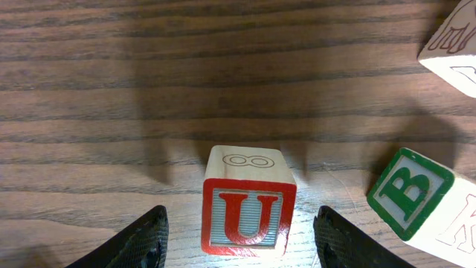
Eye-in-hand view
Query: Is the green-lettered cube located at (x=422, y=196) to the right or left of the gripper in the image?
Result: Right
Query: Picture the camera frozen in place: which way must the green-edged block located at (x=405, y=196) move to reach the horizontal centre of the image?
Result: Left
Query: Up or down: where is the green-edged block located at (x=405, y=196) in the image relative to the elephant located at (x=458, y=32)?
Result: Down
